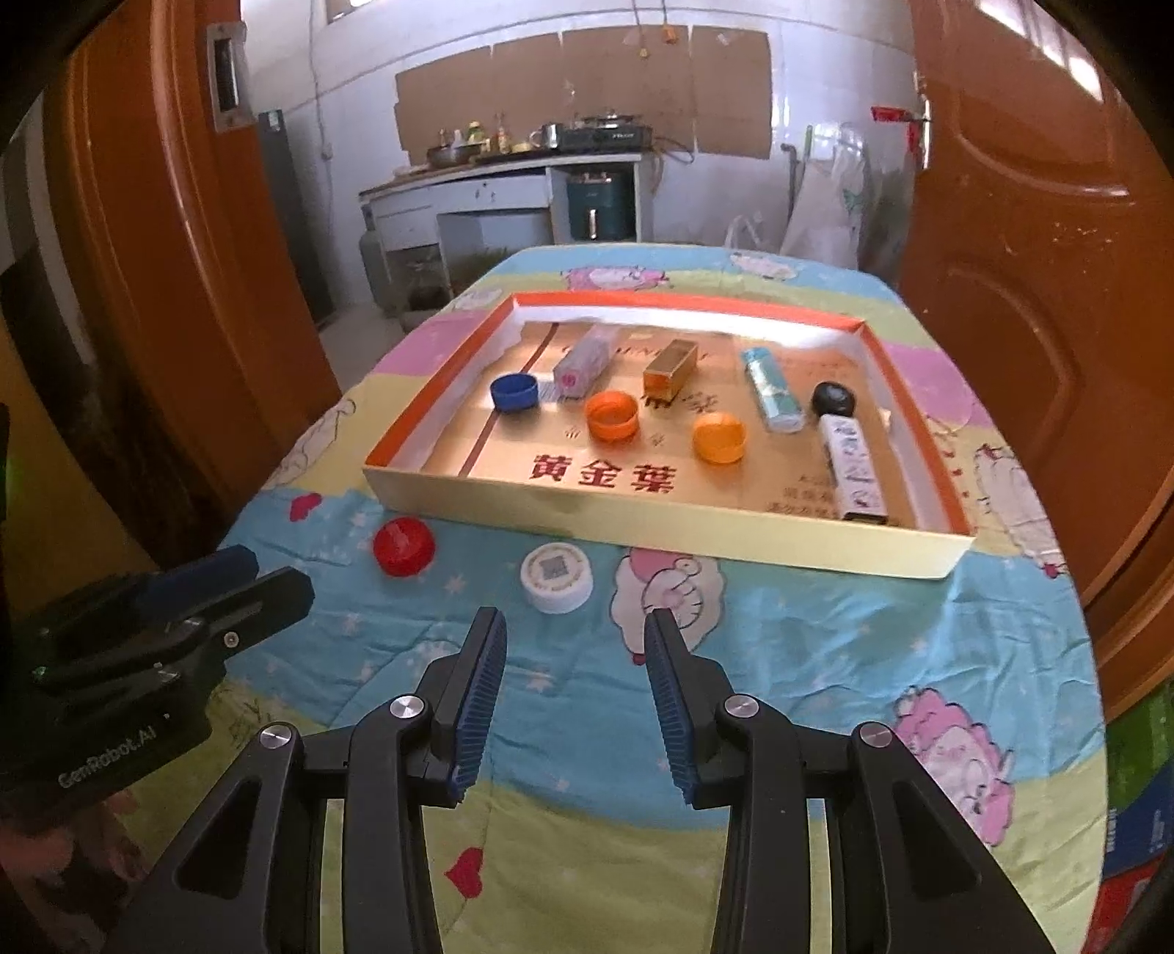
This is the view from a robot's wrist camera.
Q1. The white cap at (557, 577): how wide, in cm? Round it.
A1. 3 cm

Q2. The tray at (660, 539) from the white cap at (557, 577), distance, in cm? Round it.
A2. 5 cm

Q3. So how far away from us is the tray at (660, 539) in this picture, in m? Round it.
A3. 0.19 m

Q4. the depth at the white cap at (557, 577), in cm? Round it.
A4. 18 cm

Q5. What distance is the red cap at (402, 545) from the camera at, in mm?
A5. 202 mm

